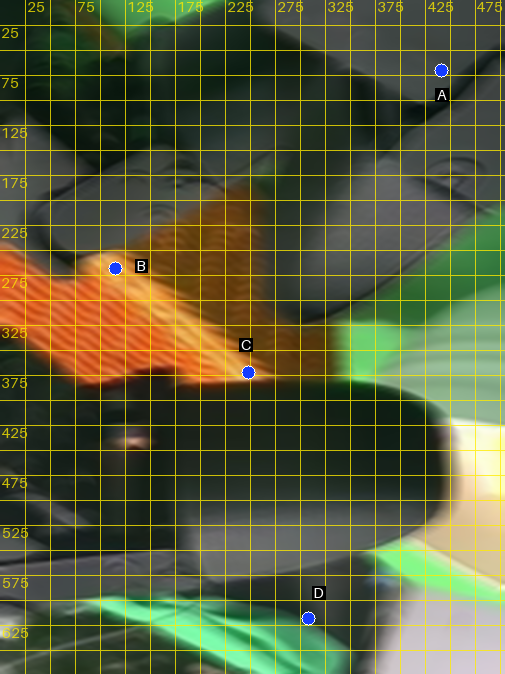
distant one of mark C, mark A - Mark C.
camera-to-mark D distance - 117.8 centimeters.
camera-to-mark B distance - 35.6 centimeters.
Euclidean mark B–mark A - 28.3 centimeters.
